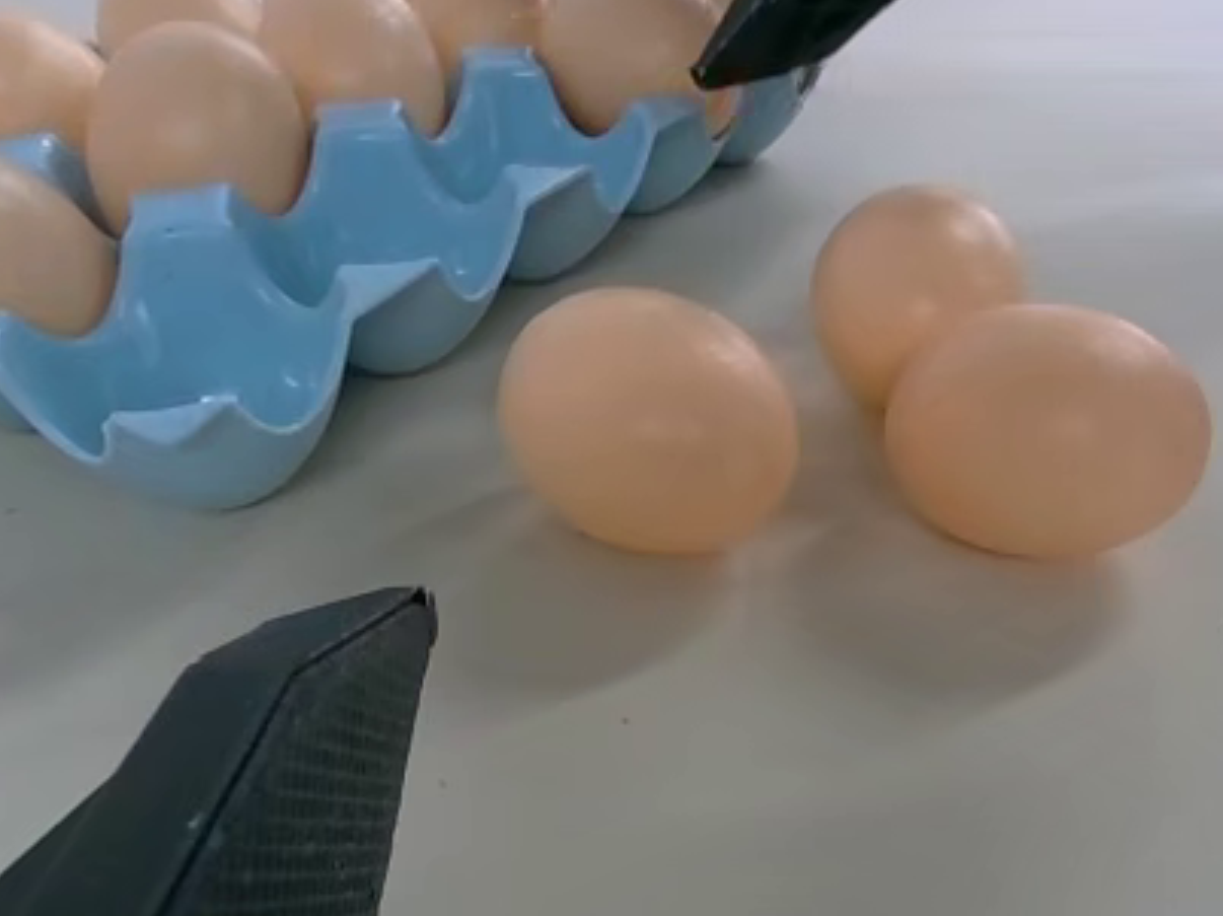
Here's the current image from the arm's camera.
Does the loose eggs have a width larger than 0.02 metres?
a. No
b. Yes

b

